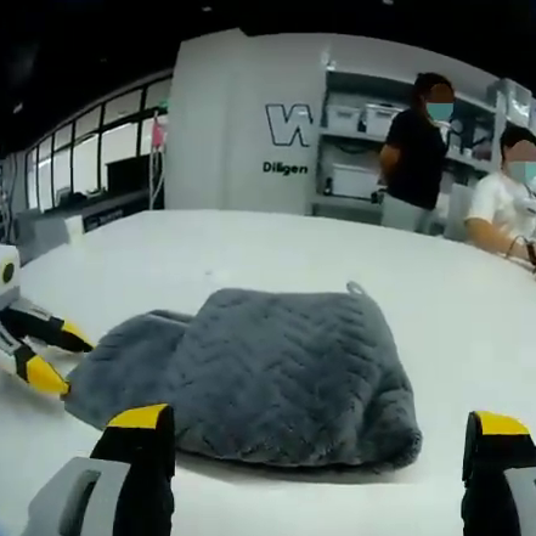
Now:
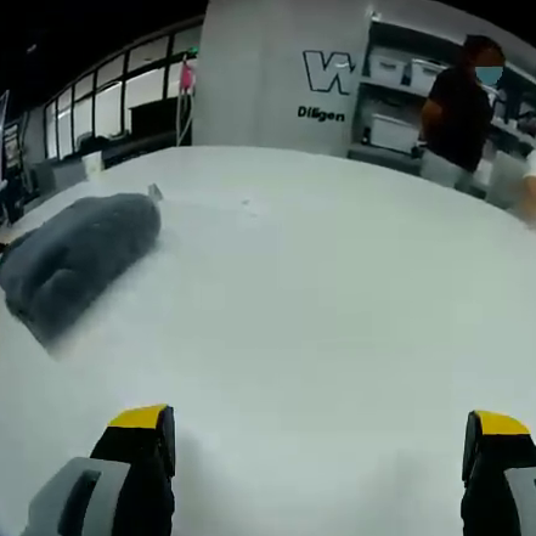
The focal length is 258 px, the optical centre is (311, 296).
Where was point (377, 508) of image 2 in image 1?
[311, 508]
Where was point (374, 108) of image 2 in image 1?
[335, 158]
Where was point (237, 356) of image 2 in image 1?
hidden
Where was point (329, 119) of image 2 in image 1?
[293, 172]
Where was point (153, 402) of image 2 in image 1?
hidden
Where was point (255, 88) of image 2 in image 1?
[222, 145]
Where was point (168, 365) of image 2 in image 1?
hidden
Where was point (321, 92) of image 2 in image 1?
[284, 146]
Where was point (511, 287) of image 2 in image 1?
[453, 319]
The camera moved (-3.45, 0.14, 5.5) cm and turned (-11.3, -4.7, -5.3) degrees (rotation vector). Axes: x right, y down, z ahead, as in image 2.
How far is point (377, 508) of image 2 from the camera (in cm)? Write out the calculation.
Same point in image 1: (311, 508)
Lens distortion: too large to triangulate
Depth by eye ~ 9.6 cm
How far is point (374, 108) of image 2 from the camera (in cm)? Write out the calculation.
Same point in image 1: (335, 158)
Lens distortion: too large to triangulate
Depth by eye ~ 187.6 cm
